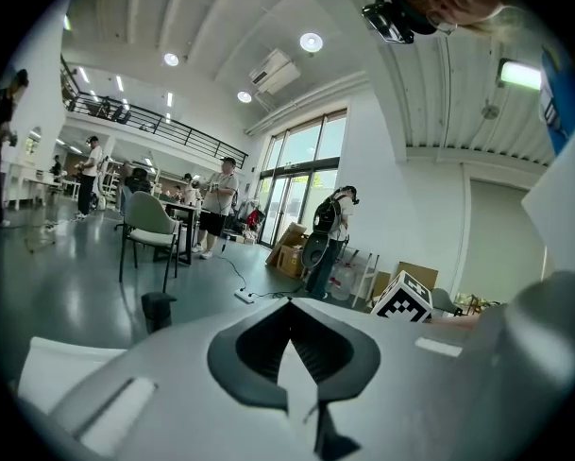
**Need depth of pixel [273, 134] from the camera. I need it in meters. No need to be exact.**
5.2 m.

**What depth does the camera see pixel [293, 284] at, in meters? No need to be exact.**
2.0 m.

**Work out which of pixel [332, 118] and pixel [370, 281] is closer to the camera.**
Pixel [370, 281].

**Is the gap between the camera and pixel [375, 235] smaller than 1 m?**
Nope.

